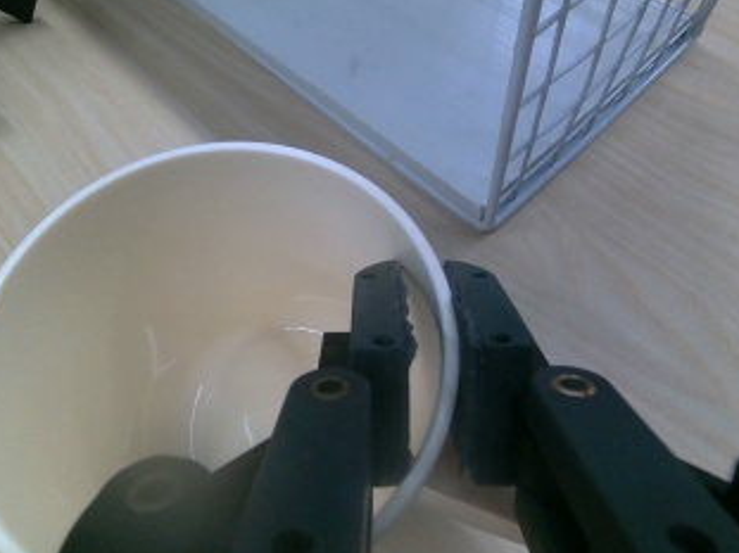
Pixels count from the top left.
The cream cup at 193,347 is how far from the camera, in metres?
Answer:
0.180 m
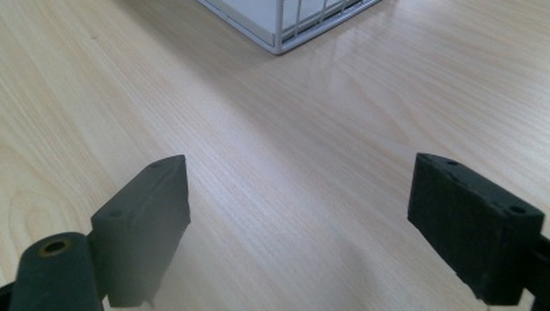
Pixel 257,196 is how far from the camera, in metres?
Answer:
0.146 m
